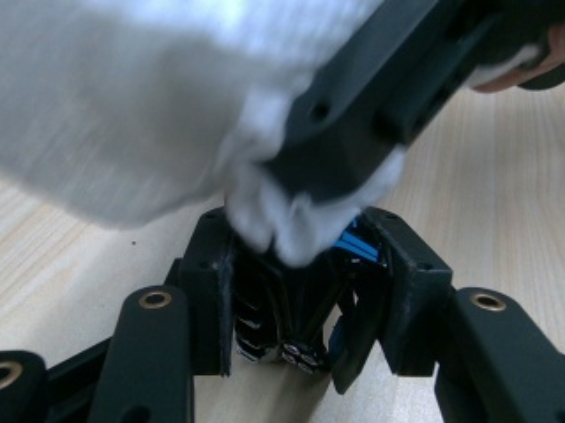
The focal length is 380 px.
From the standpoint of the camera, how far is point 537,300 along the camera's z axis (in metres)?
0.157

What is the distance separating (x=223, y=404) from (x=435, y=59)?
11.0cm

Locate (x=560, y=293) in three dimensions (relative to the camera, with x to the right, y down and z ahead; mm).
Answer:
(112, 33, 160)

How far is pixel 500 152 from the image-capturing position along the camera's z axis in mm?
218

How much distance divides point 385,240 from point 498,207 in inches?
5.34

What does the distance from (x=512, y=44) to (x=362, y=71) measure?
0.033 m

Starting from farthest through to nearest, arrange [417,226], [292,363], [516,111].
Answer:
[516,111] > [417,226] > [292,363]

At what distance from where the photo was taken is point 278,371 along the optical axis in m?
0.127

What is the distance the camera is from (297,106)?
60 millimetres

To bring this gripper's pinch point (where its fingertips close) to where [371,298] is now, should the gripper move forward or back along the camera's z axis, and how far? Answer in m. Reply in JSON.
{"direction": "back", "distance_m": 0.031}

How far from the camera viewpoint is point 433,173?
200mm

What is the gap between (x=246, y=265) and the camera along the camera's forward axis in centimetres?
8.7

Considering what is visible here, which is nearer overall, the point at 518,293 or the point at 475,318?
the point at 475,318

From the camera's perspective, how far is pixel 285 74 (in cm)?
5.8

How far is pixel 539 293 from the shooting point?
159 mm

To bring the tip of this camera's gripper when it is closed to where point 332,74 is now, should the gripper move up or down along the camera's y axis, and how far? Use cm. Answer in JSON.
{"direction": "up", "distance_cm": 2.8}

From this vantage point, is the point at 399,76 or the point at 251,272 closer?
the point at 399,76

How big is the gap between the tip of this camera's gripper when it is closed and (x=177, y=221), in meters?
0.069

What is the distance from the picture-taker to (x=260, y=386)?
0.402ft

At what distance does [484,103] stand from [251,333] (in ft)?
0.756

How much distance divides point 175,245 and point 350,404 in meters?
0.086

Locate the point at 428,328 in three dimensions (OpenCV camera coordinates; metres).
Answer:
(0.027, 0.022, 0.072)

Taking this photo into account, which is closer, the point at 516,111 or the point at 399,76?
the point at 399,76

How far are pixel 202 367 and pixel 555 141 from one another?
0.244m

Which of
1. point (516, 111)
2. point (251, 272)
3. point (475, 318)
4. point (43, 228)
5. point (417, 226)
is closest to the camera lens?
point (475, 318)

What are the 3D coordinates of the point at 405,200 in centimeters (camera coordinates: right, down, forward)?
(5.8, -0.5, 18.5)

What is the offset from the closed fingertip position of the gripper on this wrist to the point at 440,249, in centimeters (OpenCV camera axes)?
(6.4, 1.0, 5.6)
